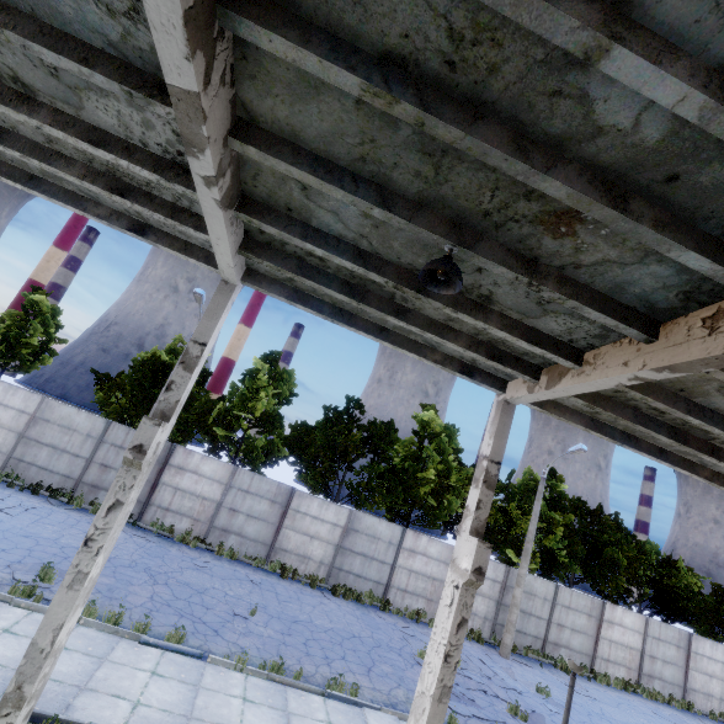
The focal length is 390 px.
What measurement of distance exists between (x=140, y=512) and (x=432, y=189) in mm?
19140

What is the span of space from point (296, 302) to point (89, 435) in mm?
15785

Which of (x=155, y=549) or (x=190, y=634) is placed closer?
(x=190, y=634)

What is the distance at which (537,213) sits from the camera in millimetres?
4245

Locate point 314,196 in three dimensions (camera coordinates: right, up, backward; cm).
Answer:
(-62, 214, -512)

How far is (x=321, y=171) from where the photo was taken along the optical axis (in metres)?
4.45

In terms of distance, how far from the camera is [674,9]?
2.53 meters

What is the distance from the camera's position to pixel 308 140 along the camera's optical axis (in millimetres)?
4368

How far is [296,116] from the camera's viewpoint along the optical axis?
413 cm

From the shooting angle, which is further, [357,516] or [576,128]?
[357,516]

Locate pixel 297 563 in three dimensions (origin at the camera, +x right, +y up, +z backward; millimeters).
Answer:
(-3094, -9612, -18653)

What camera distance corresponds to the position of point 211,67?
3.41m

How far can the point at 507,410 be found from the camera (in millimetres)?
8024

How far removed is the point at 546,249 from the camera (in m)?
4.65

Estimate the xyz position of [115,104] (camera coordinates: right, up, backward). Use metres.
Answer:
(-3.00, 3.13, -4.81)

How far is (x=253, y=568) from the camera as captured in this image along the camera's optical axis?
1743 cm

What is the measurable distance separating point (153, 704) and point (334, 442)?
1501 centimetres

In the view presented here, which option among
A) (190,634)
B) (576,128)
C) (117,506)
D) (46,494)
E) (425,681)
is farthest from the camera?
(46,494)

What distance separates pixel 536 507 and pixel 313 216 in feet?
65.1

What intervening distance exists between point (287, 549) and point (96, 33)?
19116 mm

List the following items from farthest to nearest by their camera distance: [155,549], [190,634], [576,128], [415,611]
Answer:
[415,611], [155,549], [190,634], [576,128]

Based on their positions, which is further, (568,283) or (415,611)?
(415,611)

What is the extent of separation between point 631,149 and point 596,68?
78 centimetres
